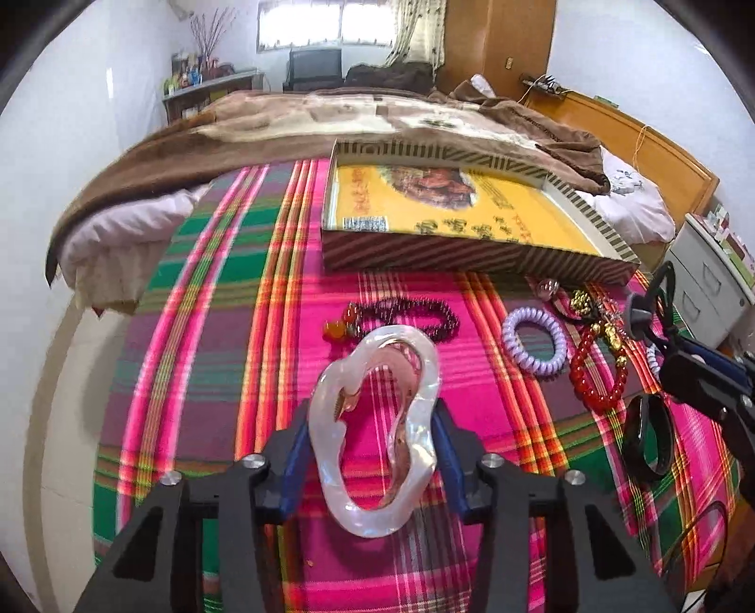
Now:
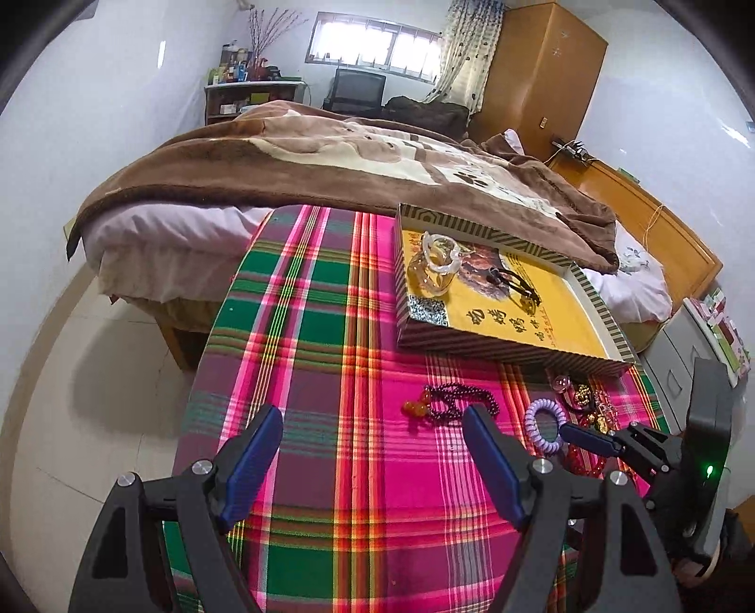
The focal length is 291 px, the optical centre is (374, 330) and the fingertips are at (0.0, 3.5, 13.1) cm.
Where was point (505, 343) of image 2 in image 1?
[457, 241]
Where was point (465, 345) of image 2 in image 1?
[404, 251]
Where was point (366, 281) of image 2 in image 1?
[297, 217]
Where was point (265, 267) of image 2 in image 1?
[196, 227]
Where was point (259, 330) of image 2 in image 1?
[181, 284]
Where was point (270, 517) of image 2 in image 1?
[172, 473]
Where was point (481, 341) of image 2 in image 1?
[424, 242]
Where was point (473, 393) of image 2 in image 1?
[421, 306]
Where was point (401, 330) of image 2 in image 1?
[321, 248]
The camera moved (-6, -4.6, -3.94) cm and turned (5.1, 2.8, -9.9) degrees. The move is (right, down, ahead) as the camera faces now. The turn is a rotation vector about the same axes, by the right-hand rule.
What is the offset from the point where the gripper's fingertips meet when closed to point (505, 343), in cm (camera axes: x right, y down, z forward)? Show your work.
Match in image 1: (457, 241)
Lens distortion: too large to triangulate
Depth ~ 23.4 cm
Right of the camera ~ 11.3 cm
Down from the camera ~ 1.1 cm
Offset = (right, down, depth) - fingertips = (11.3, 1.1, 23.4) - (0.0, 3.5, 13.1) = (11.3, -2.4, 10.3) cm
Between the fingers? no
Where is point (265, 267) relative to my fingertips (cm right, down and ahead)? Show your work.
Match in image 1: (196, 227)
Lens distortion: too large to triangulate
Depth ~ 27.9 cm
Right of the camera ~ -11.2 cm
Down from the camera ~ -6.5 cm
Offset = (right, down, depth) - fingertips = (-11.2, -6.5, 27.9) - (0.0, 3.5, 13.1) = (-11.2, -10.0, 14.8) cm
Between the fingers? no
